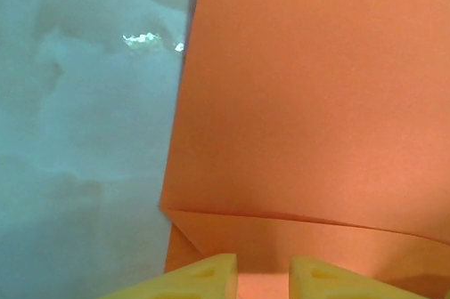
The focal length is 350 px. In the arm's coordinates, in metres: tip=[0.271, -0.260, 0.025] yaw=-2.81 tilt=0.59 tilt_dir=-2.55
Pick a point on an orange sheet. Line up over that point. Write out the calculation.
Orange sheet: pixel (367, 67)
Spot straight below the gripper: (260, 267)
Gap right in the image ≈ 0.031 m
Gap up in the image ≈ 0.053 m
Image right, in the arm's axes = (cos(yaw), sin(yaw)) = (cos(-2.81), sin(-2.81)) = (-0.946, -0.326)
Image up, in the arm's axes = (-sin(yaw), cos(yaw)) = (0.326, -0.946)
Move = gap right · image right + gap up · image up = 0.031 · (-0.946, -0.326) + 0.053 · (0.326, -0.946) = (-0.012, -0.060) m
Goal = tip + move = (0.271, -0.260) + (-0.012, -0.060) = (0.259, -0.320) m
Distance to move = √((-0.012)² + (-0.060)²) = 0.061 m
Already lined up (within 0.02 m)? 0.061 ≥ 0.02, so no
